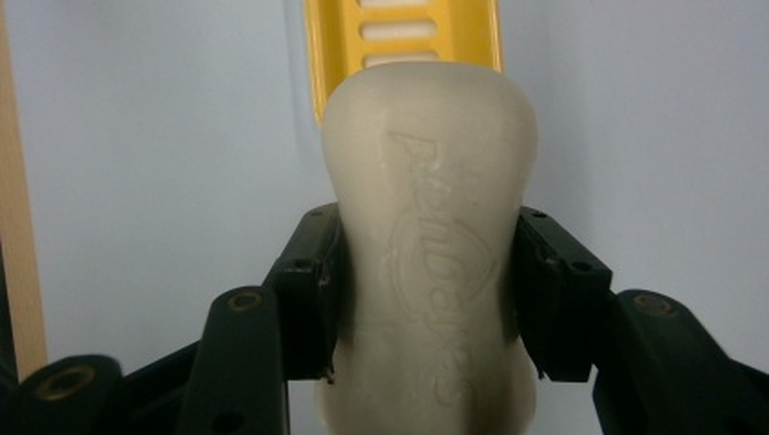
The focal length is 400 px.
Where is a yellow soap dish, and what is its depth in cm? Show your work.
Location: (363, 31)
Endpoints: (311, 61), (499, 45)
Size in the image = sqrt((499 - 311)**2 + (61 - 45)**2) = 189 px
Real size ~ 9.2 cm
Depth = focal length * real size / size in the image = 400 * 9.2 / 189 = 19.5 cm
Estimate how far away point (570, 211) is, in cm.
23.8
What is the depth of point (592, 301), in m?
0.070
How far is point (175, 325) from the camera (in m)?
0.223
